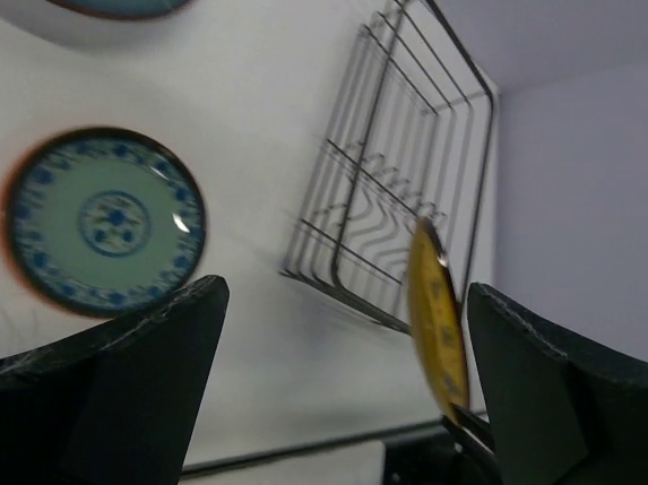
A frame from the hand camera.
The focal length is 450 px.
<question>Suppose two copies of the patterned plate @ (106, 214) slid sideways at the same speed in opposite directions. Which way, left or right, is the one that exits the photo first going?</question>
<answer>left</answer>
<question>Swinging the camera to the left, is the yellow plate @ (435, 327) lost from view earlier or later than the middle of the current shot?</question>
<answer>earlier</answer>
